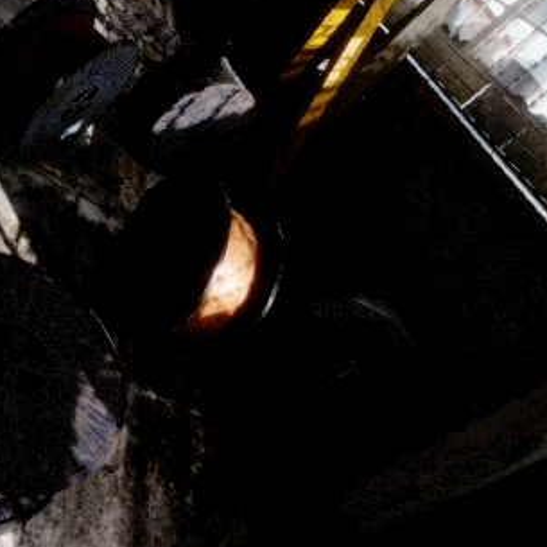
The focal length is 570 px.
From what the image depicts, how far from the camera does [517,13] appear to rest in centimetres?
1424

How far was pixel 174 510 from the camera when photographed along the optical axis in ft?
18.6

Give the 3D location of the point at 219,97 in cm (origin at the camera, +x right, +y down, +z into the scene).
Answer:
(-95, -283, 911)

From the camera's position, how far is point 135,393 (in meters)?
6.22

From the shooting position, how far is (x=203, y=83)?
882 centimetres

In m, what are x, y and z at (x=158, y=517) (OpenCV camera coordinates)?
(-1.16, 2.34, 5.46)

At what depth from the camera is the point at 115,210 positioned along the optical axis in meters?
8.15

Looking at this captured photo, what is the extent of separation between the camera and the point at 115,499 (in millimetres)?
5194

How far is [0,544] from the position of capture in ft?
13.5

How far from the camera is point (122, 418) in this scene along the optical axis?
4630 millimetres

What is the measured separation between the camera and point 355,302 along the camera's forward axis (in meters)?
7.48

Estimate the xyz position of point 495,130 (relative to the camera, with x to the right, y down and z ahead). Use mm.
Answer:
(4516, -3055, 12916)
